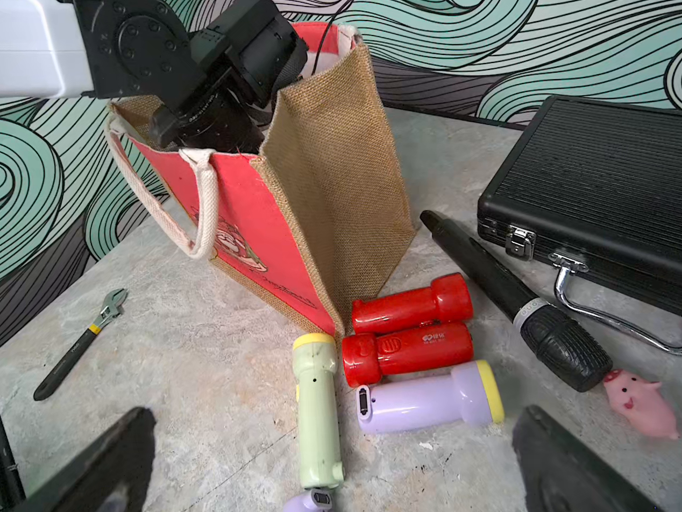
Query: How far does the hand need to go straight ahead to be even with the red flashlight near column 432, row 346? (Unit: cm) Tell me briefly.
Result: That'd be 19.7cm.
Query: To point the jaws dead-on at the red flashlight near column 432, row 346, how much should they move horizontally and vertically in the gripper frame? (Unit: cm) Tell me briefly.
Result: The gripper should go 10.0cm right and 16.6cm down.
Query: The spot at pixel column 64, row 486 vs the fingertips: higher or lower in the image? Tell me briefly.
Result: The spot at pixel column 64, row 486 is lower in the image.
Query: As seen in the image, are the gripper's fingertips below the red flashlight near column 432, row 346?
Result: Yes.
